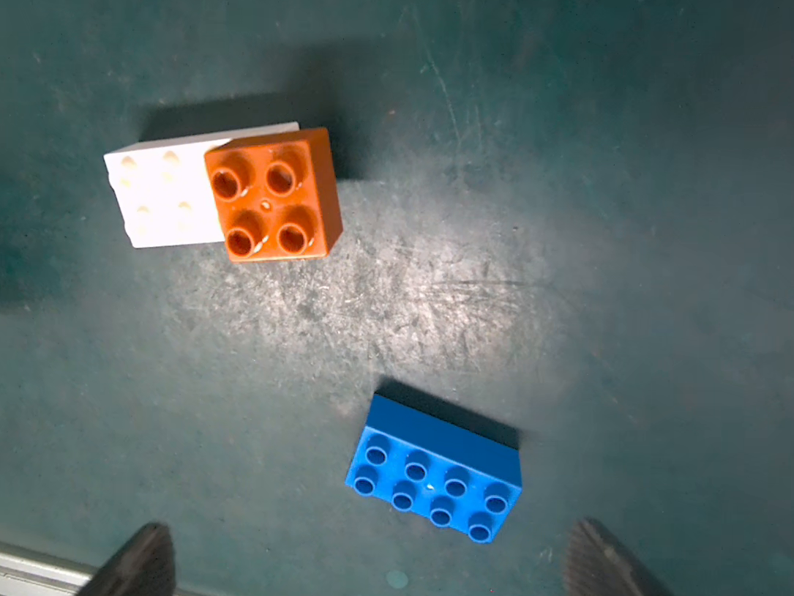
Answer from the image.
(1) Can you confirm the jaws are lined up with the orange square brick at (274,193) to within 30 millimetres? (Y/N)
Solution: N.
(2) how far forward along the gripper's axis is the orange square brick at (274,193) relative to the finger tips
Measure in mm. Digits only.
Solution: 69
(3) Determine how far the end effector tips are from the blue oblong brick at (435,467). Measure in mm. Digits only.
Solution: 104
(4) hand lined up w/ the white oblong brick at (156,198) to within 40 millimetres? (Y/N)
Solution: N.
(5) Report the distance the white oblong brick at (156,198) lies ahead of the fingertips along the gripper's heading. Measure in mm. Digits only.
Solution: 100
